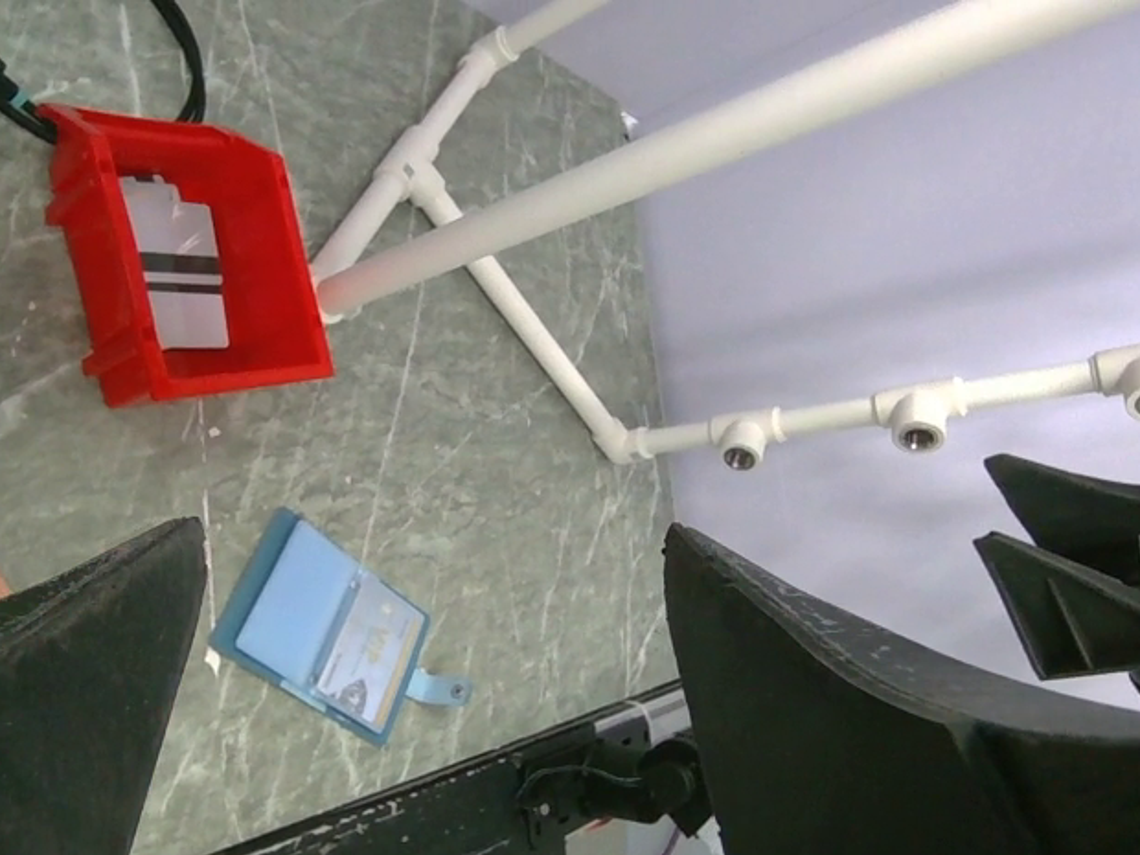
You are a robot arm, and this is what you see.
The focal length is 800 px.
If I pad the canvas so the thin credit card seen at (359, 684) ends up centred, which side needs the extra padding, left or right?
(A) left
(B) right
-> A
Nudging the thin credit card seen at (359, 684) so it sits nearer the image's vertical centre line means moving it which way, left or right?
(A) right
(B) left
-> A
